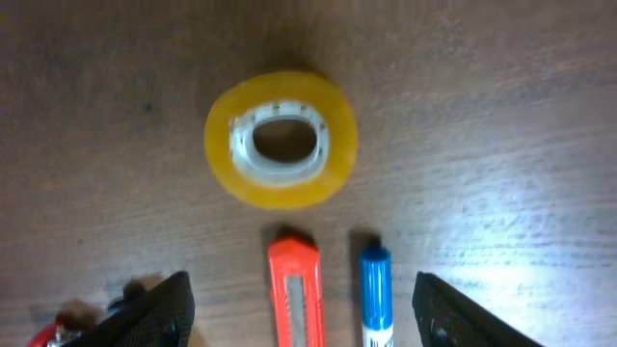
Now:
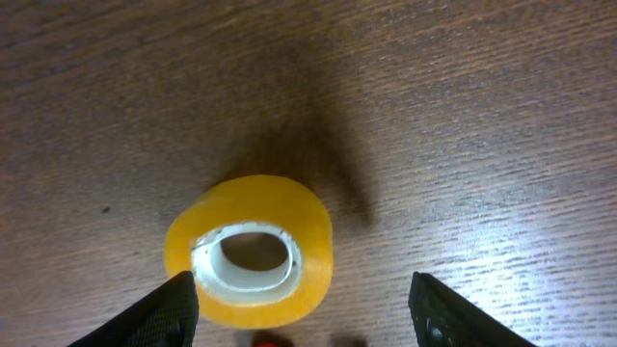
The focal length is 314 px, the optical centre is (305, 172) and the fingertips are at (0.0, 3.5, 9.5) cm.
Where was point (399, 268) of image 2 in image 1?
[415, 164]
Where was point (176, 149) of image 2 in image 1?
[215, 45]
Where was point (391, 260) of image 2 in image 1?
[408, 157]
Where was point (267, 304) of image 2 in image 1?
[296, 184]
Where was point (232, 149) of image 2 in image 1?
[266, 45]
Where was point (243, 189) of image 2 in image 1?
[277, 76]
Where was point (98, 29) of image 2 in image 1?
out of view
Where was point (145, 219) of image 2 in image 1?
[183, 116]
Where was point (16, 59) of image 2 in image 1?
out of view
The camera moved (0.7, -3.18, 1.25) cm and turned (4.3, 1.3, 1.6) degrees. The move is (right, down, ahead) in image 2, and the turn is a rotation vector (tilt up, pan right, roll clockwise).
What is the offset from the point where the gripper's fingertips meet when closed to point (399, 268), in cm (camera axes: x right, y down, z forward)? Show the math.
In image 1: (415, 164)
Lens distortion: small
Corrected for the turn = (415, 164) rotated by (-4.3, -1.3, -1.6) degrees = (407, 185)
Shift in y = 185 - 268 = -83 px
Pixels from centre = 185 - 172 = 13 px
Depth = (focal length * move down - pixels from centre * move ahead) / shift = (314 * (-3.18) - 13 * 1.25) / (-83) = (-998.52 - 16.25) / (-83) = -1014.77 / (-83) = 12.2 cm
Right of the camera = (x - centre x) * depth / focal length = (399 - 305) * 12.2 / 314 = 3.7 cm
Down from the camera = (y - centre y) * depth / focal length = (268 - 172) * 12.2 / 314 = 3.7 cm
From the fingertips = (right, down, depth) - fingertips = (3.7, 3.7, 12.2) - (0.0, 3.5, 9.5) = (3.7, 0.2, 2.7) cm
Between the fingers? no
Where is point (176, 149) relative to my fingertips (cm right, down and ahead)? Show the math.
In image 1: (215, 45)
Lens distortion: small
Corrected for the turn = (215, 45) rotated by (-4.3, -1.3, -1.6) degrees = (207, 73)
Shift in y = 73 - 149 = -76 px
Pixels from centre = 73 - 172 = -99 px
Depth = (focal length * move down - pixels from centre * move ahead) / shift = (314 * (-3.18) - (-99) * 1.25) / (-76) = (-998.52 - (-123.75)) / (-76) = -874.77 / (-76) = 11.5 cm
Right of the camera = (x - centre x) * depth / focal length = (176 - 305) * 11.5 / 314 = -4.7 cm
Down from the camera = (y - centre y) * depth / focal length = (149 - 172) * 11.5 / 314 = -0.8 cm
From the fingertips = (right, down, depth) - fingertips = (-4.7, -0.8, 11.5) - (0.0, 3.5, 9.5) = (-4.7, -4.3, 2.0) cm
Between the fingers? no
